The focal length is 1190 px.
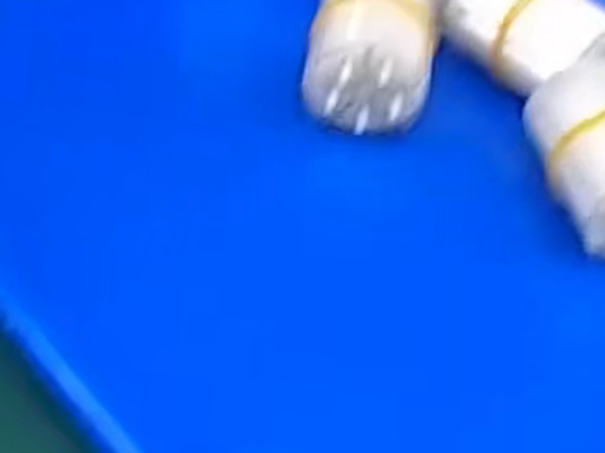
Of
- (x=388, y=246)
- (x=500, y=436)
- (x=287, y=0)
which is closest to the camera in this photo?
(x=500, y=436)

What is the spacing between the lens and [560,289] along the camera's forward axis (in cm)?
37.8

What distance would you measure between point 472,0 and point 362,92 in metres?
0.06

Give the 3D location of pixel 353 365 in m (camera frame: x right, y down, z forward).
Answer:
(0.015, 0.042, 0.363)

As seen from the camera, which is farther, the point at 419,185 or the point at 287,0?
the point at 287,0

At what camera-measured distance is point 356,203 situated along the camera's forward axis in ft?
1.33

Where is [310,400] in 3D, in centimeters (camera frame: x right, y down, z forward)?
(0.2, 5.1, 35.4)

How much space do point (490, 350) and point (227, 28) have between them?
173 millimetres

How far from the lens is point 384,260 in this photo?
388 mm

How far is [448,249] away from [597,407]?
7.0cm

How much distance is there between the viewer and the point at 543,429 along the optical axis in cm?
35.0

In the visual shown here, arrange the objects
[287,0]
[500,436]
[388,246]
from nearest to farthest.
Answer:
[500,436] < [388,246] < [287,0]

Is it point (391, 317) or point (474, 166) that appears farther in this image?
point (474, 166)

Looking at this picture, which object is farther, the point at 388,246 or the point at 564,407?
the point at 388,246

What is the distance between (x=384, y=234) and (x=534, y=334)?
5.9cm

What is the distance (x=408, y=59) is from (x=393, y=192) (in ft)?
0.16

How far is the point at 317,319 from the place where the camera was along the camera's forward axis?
37.1cm

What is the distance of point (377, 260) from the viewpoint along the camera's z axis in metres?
0.39

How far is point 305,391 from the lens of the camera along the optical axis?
35.5 centimetres

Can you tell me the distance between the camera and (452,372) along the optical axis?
1.191 ft

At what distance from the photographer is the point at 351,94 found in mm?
389

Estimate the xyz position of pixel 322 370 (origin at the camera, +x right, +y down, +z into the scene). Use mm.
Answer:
(6, 43, 360)

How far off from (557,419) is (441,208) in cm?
8.4
